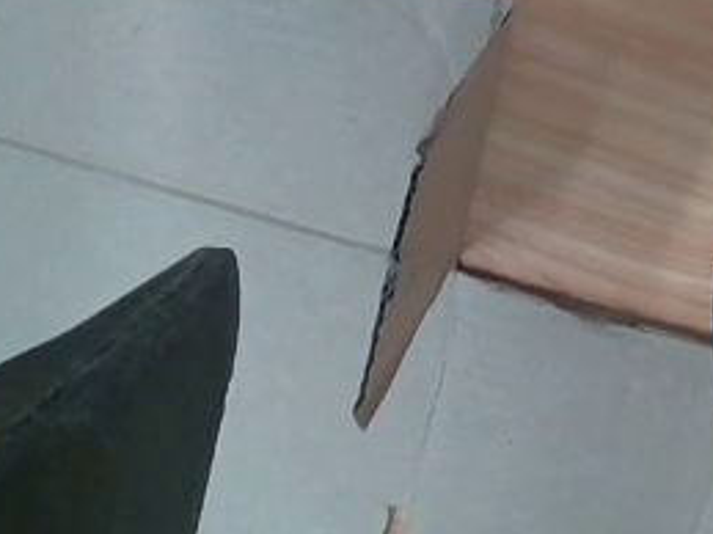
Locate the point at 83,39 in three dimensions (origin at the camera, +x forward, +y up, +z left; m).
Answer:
(0.228, 0.048, 0.057)

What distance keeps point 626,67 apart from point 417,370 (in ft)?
0.265

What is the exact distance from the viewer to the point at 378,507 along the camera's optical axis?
25.4 cm

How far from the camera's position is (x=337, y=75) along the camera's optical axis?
0.214 meters

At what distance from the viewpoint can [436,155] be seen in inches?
7.79

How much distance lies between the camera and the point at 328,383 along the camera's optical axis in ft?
0.802

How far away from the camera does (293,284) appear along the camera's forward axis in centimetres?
23.7

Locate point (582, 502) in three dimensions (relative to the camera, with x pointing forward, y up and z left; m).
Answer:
(0.238, -0.051, -0.050)

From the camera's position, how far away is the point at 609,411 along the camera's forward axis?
0.227m

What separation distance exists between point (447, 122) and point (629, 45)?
0.122 ft

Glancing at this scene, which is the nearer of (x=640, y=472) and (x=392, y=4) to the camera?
(x=392, y=4)

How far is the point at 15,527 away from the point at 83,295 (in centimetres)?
16.9

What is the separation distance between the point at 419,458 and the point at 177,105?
0.307 ft

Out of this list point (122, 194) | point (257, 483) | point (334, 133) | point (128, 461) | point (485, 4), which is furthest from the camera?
point (257, 483)

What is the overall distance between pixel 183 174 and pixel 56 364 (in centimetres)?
12.9

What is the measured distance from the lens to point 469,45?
0.668 feet

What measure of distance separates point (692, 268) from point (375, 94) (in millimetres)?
72

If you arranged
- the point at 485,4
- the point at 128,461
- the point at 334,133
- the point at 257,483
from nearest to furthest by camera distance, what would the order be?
the point at 128,461 < the point at 485,4 < the point at 334,133 < the point at 257,483

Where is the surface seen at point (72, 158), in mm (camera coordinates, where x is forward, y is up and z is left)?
(240, 24, 61)

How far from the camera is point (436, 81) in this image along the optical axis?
208 millimetres

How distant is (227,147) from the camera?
228 mm

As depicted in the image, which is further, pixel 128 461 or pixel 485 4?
pixel 485 4

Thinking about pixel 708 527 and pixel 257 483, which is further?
pixel 257 483
